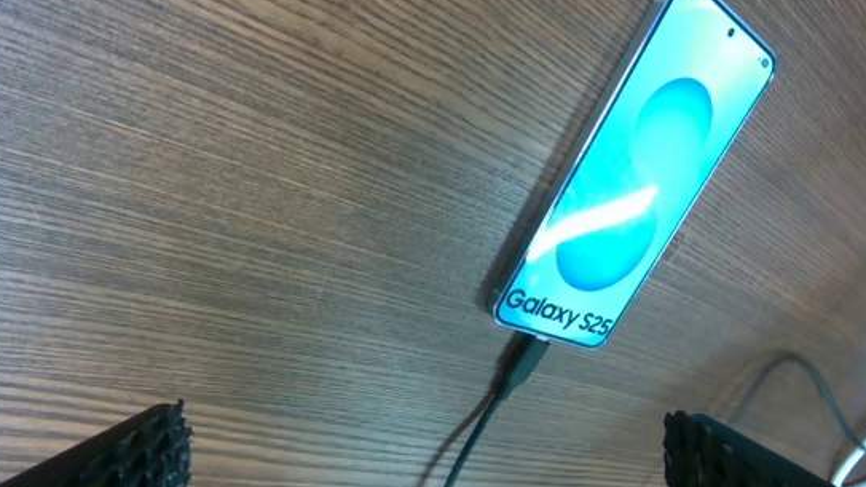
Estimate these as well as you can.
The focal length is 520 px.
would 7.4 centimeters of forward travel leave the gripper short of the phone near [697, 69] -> Yes
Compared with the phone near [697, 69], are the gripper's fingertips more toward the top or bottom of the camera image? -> Bottom
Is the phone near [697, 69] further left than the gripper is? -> No
